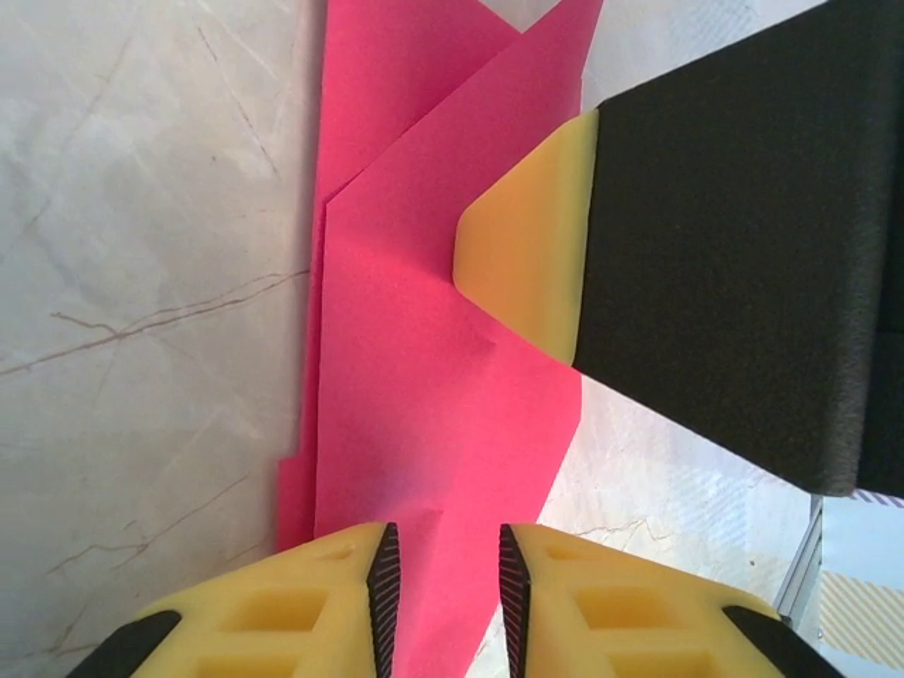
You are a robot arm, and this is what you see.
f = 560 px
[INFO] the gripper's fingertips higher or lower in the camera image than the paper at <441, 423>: lower
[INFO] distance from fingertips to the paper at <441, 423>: 1.1 inches
